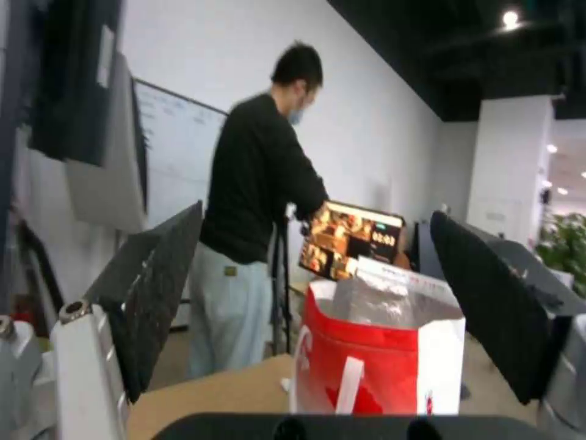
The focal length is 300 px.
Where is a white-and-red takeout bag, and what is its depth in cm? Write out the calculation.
Position in the image: (363, 367)
Endpoints: (300, 334), (463, 343)
Size in the image = sqrt((463 - 300)**2 + (343 - 334)**2) = 163 px
True size ~ 24.5 cm
Distance = focal length * true size / size in the image = 300 * 24.5 / 163 = 45.1 cm
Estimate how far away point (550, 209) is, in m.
4.914
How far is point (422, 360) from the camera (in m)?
0.401
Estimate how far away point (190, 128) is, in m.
2.824
